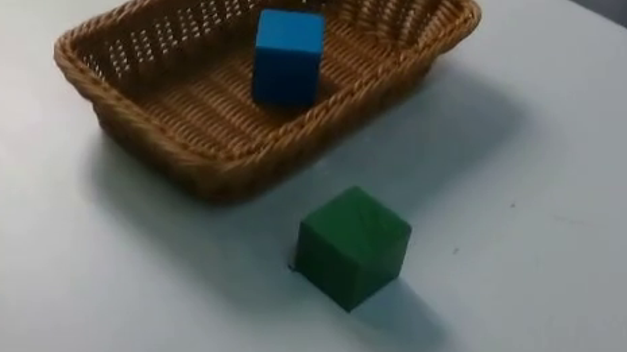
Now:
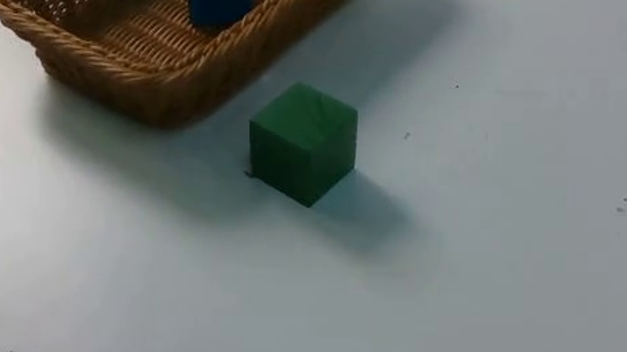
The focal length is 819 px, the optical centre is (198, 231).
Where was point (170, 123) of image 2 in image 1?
[219, 201]
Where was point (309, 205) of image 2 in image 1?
[349, 309]
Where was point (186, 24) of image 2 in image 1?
[247, 98]
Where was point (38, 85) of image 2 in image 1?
[90, 137]
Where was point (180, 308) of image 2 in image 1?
out of view
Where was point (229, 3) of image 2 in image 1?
[294, 85]
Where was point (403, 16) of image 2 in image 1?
[465, 119]
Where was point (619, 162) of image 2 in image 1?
out of view
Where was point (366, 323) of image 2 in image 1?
out of view
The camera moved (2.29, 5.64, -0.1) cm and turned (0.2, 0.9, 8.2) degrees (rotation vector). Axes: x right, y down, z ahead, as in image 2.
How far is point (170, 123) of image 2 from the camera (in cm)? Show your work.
In image 1: (219, 201)
Lens distortion: small
Corrected for the turn = (219, 201) rotated by (-0.2, -0.9, -8.2) degrees = (202, 202)
Shift in y = 202 - 123 = 79 px
Pixels from centre = 202 - 231 = -29 px
Depth = (focal length * move down - pixels from centre * move ahead) / shift = (819 * 5.64 - (-29) * (-0.1)) / 79 = (4619.16 - 2.9) / 79 = 4616.26 / 79 = 58.4 cm
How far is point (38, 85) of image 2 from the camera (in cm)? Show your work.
In image 1: (90, 137)
Lens distortion: small
Corrected for the turn = (90, 137) rotated by (-0.2, -0.9, -8.2) degrees = (65, 157)
Shift in y = 157 - 85 = 72 px
Pixels from centre = 157 - 231 = -74 px
Depth = (focal length * move down - pixels from centre * move ahead) / shift = (819 * 5.64 - (-74) * (-0.1)) / 72 = (4619.16 - 7.4) / 72 = 4611.76 / 72 = 64.1 cm
